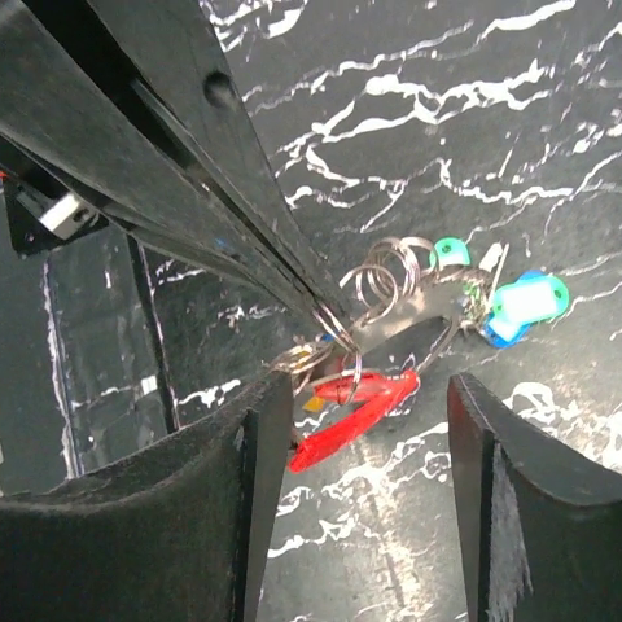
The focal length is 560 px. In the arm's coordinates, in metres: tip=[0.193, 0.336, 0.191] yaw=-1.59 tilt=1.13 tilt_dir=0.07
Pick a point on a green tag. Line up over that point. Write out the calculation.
Green tag: pixel (530, 301)
Going straight down, the gripper lands at: (437, 423)
Error right in the picture ~ 0.054 m
Error up in the picture ~ 0.065 m
Picture right, in the arm's axes = (cos(yaw), sin(yaw)) = (cos(-1.59), sin(-1.59)) = (-0.019, -1.000)
Picture up, in the arm's axes = (-sin(yaw), cos(yaw)) = (1.000, -0.019)
Move = error right * picture right + error up * picture up = 0.054 * (-0.019, -1.000) + 0.065 * (1.000, -0.019) = (0.064, -0.055) m
Target = tip + move = (0.193, 0.336) + (0.064, -0.055) = (0.257, 0.281) m
Distance to move = sqrt(0.064**2 + (-0.055)**2) = 0.084 m
Lined up before the move (within 0.02 m)? 0.084 >= 0.02, so no
